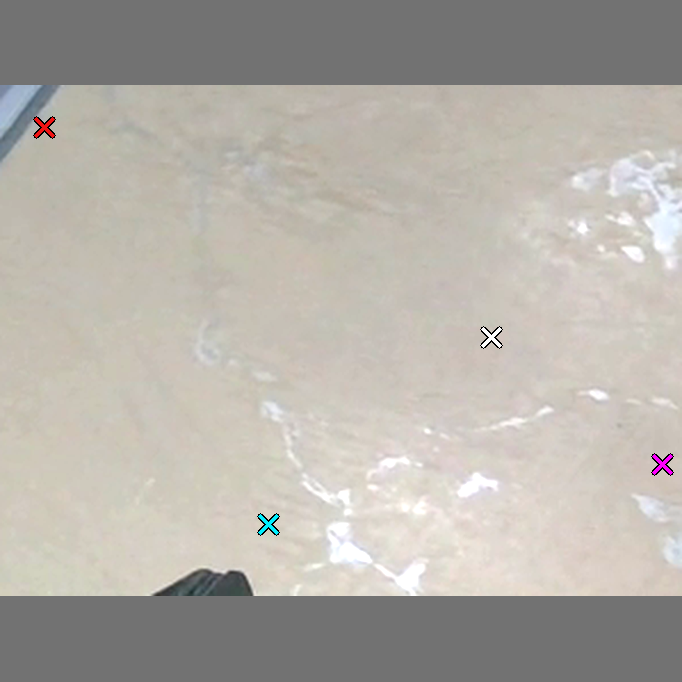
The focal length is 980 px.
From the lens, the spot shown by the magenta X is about 0.314 m away.
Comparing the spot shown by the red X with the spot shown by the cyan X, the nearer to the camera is the spot shown by the cyan X.
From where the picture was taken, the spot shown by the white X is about 0.340 m away.
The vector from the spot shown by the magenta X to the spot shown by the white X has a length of 0.074 m.
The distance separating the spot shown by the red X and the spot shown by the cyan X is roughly 0.175 m.
